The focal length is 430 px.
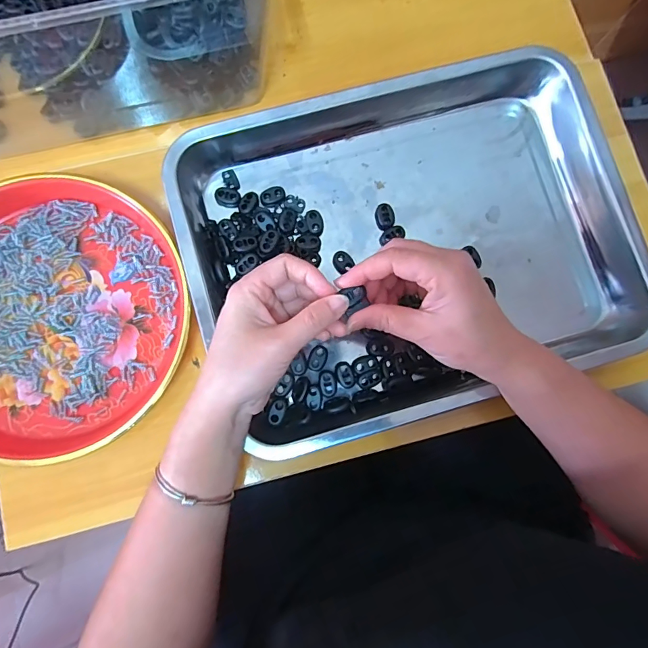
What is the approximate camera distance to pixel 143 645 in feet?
0.81

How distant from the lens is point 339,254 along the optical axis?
366 millimetres

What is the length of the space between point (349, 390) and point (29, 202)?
318 mm

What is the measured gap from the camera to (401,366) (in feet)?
1.18

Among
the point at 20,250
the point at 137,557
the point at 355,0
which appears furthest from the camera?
the point at 355,0

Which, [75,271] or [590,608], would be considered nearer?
[590,608]

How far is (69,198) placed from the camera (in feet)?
1.18

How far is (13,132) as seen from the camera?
0.38 meters

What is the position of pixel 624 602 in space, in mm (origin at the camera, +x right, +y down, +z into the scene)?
(181, 168, 271)

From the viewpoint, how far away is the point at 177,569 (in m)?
0.26

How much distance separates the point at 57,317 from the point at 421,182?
332mm

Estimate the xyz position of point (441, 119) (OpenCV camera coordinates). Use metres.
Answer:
(0.108, -0.188, 0.388)

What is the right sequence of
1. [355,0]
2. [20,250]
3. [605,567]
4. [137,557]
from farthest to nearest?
[355,0], [20,250], [605,567], [137,557]

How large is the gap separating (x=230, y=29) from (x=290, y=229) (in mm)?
190

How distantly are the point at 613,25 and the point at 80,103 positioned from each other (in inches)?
44.63

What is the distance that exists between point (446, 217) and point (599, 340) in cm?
16.1

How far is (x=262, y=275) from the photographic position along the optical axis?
284 mm

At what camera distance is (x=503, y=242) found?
381 mm

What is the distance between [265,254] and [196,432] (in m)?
0.16

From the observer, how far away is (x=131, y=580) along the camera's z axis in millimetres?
253

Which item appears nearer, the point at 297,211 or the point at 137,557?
the point at 137,557

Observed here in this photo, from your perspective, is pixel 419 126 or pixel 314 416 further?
pixel 419 126

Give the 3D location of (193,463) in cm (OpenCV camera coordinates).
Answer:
(-8.1, 8.6, 26.6)
